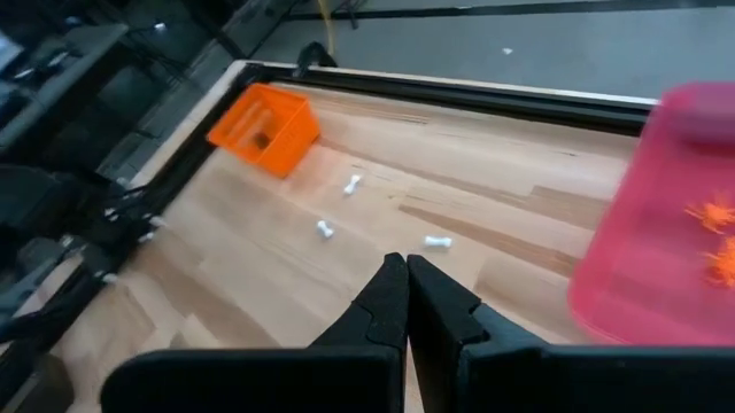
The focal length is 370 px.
Find the distance between the spot at pixel (x=708, y=243) and the camera. (in inches) Just the number.
9.9
Find the distance between the spot at pixel (x=645, y=59) and the camera. (in inches) Just the number.
52.8
Find the distance between the spot at pixel (x=633, y=319) and the camera. (in inches) Just the number.
9.8
